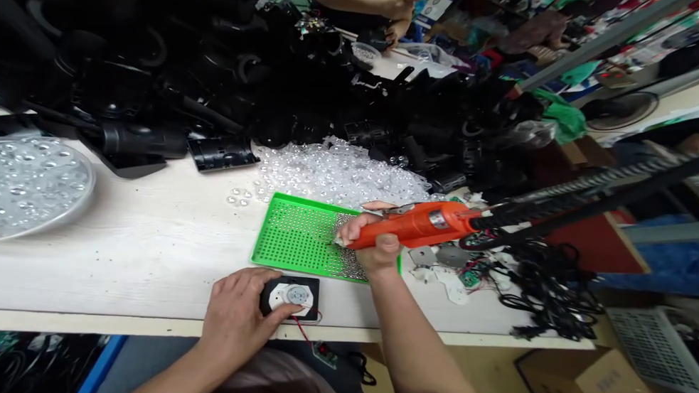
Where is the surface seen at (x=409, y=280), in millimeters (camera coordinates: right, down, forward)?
(103, 200, 463)

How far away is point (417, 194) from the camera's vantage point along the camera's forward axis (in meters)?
0.521

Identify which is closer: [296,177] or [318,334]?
[318,334]

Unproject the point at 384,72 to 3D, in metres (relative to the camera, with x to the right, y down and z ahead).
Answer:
(0.121, -0.578, 0.805)

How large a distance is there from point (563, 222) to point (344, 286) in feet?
1.996

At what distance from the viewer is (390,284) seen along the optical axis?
11.84 inches

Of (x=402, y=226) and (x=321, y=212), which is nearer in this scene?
(x=402, y=226)

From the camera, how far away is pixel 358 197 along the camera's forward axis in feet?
1.391

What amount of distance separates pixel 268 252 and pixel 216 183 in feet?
0.584

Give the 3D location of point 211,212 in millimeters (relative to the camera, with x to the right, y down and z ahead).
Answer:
(-223, 37, 332)

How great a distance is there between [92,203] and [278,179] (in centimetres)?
28.3

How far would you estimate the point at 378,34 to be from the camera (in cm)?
77.6

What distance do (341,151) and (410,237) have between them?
0.894 feet

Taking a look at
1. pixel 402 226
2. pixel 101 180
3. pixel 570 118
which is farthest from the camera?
pixel 570 118

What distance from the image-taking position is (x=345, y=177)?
0.422m

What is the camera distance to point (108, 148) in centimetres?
23.6

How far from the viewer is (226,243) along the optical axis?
32.4cm

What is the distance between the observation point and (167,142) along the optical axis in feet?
0.964

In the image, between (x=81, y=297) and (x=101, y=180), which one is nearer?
(x=81, y=297)

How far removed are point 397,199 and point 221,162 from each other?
0.350 meters

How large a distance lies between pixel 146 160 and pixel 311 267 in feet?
1.124

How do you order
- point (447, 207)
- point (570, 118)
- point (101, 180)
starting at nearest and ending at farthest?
point (447, 207)
point (101, 180)
point (570, 118)

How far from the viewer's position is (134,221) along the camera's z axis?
27.2 centimetres
